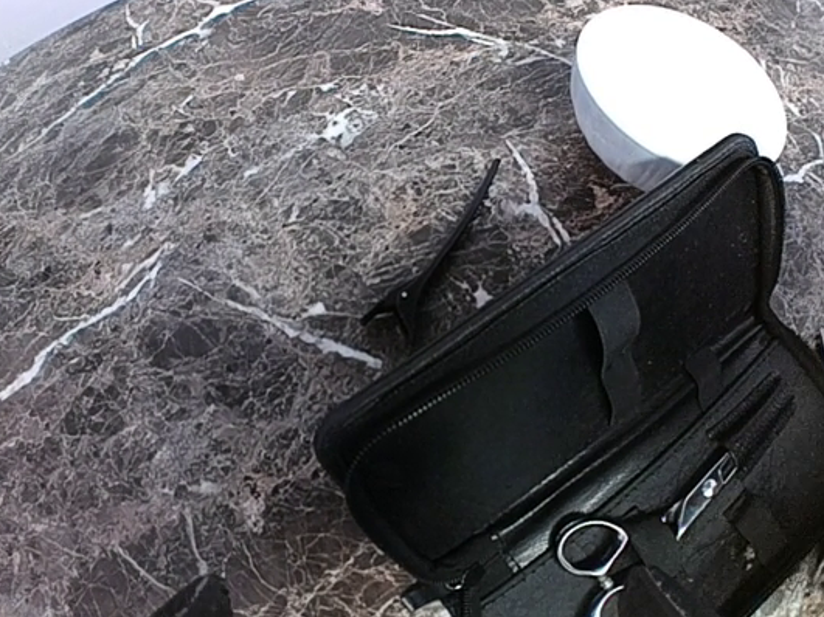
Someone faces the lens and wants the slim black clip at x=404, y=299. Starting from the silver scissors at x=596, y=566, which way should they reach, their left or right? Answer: right
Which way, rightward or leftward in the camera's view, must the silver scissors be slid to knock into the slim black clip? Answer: leftward
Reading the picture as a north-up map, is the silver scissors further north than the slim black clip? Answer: no
